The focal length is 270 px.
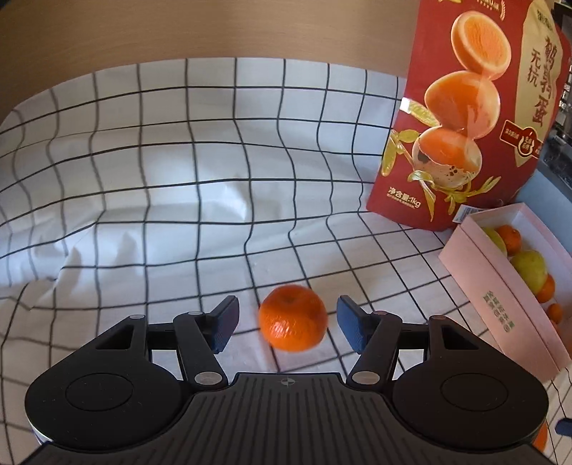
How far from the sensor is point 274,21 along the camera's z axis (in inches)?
7.48

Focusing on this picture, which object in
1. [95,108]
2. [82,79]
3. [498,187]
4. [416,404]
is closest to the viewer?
[416,404]

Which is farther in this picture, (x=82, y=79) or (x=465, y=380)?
(x=82, y=79)

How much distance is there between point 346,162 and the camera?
0.303 m

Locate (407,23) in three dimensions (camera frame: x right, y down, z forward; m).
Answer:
(0.138, -0.242, 0.209)

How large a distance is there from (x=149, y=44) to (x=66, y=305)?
0.243 metres

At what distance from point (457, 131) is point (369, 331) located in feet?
0.762

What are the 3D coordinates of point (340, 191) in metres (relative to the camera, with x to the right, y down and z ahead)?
(0.059, -0.049, 0.287)

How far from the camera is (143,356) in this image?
0.209 ft

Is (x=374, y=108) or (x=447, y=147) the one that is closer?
(x=447, y=147)

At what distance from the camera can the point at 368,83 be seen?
253mm

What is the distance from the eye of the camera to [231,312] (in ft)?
0.394

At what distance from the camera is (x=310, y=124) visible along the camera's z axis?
0.904ft

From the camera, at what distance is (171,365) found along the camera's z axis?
162 mm

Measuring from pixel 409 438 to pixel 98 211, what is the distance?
0.259 metres

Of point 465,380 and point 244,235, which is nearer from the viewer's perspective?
point 465,380

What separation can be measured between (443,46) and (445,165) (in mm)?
126

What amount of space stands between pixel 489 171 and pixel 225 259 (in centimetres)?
30.5

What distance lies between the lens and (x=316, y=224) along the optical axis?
0.912ft

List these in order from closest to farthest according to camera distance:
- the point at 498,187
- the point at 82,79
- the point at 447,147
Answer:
1. the point at 82,79
2. the point at 447,147
3. the point at 498,187

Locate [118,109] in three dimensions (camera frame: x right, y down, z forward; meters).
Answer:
(-0.163, -0.123, 0.201)

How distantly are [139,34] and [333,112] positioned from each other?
21.8 cm

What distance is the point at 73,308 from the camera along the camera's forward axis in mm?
172
